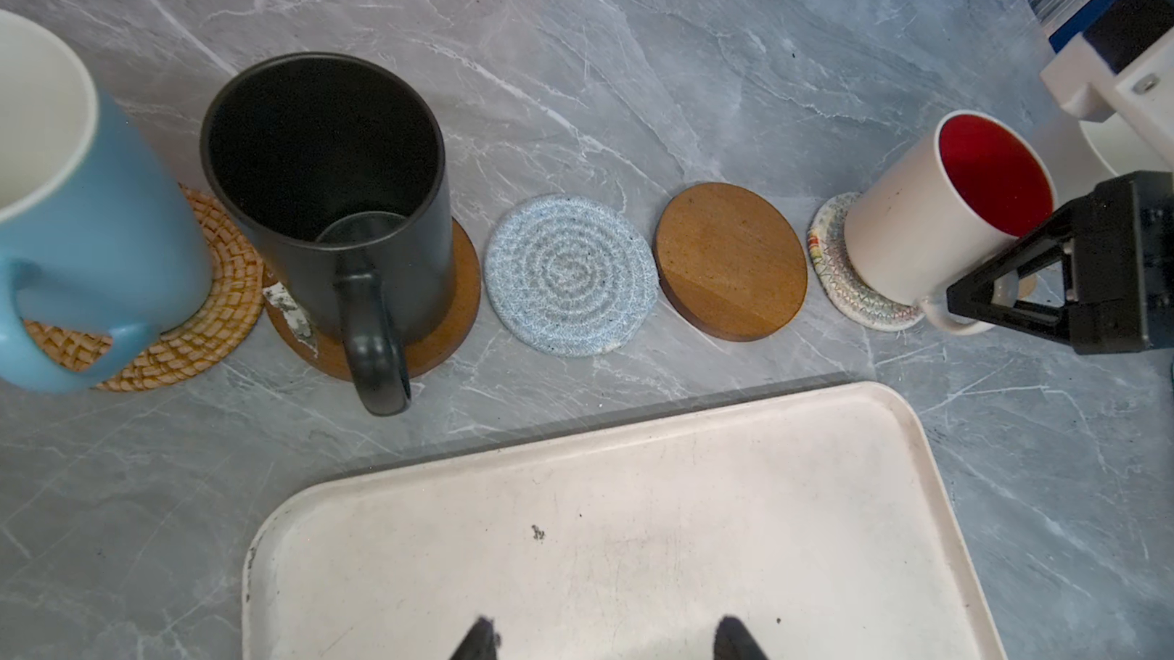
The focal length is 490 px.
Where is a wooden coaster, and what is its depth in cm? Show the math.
Pixel: (729, 252)
Edge pixels: (674, 198), (783, 326)
Size in the image = √((783 - 674)² + (326 - 198)²) = 168 px
Physical size ≈ 10.8 cm
Distance = focal length × physical size / size in the image = 490 × 10.8 / 168 = 31.5 cm
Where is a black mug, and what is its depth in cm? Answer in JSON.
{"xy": [323, 152], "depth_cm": 22.3}
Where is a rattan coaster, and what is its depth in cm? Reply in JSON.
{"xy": [187, 349], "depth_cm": 24.0}
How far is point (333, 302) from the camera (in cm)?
19.8
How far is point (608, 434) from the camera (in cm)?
26.7
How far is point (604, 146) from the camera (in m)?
0.344
